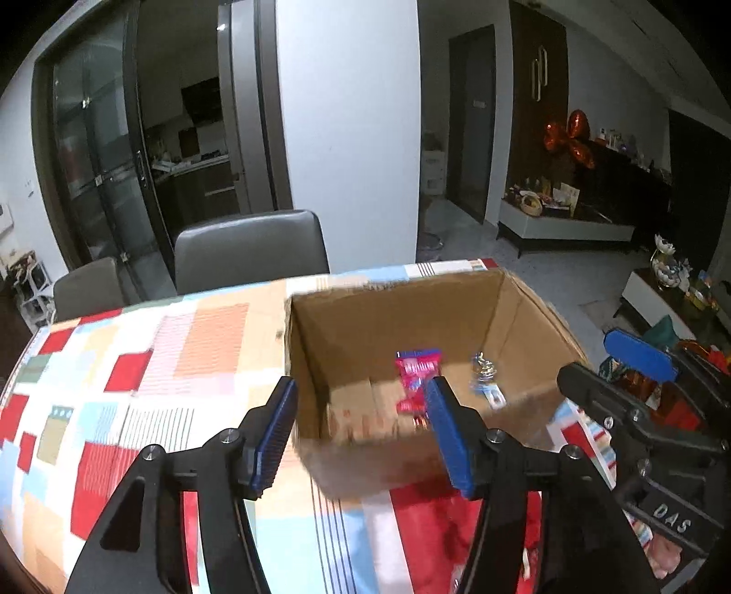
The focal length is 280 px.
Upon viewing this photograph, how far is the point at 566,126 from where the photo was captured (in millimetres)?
1607

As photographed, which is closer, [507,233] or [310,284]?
[310,284]

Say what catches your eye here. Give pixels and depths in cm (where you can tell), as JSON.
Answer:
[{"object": "colourful tablecloth", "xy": [114, 379]}, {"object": "open cardboard box", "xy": [366, 311], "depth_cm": 27.4}, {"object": "pink snack packet", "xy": [414, 370], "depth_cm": 31.7}, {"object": "foil-wrapped candy", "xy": [485, 368], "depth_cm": 33.3}]

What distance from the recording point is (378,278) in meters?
0.548

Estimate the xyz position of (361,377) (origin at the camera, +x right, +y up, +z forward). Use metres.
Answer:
(-0.001, -0.081, 0.337)

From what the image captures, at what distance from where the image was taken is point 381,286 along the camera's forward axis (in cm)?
26.2

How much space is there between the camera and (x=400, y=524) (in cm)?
21.6

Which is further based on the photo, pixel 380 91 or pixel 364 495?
pixel 380 91

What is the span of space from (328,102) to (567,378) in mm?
1237

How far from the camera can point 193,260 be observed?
567 mm

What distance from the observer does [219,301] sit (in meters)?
0.509

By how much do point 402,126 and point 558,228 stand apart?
1718 mm

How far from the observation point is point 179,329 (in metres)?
0.449

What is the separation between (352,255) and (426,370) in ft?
3.847

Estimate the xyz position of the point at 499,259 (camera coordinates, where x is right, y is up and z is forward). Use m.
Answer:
(1.093, 0.411, 2.031)

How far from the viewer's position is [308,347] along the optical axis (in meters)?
0.290

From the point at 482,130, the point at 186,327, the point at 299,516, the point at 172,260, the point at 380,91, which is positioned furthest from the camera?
the point at 482,130

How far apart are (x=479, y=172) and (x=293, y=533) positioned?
3063 mm
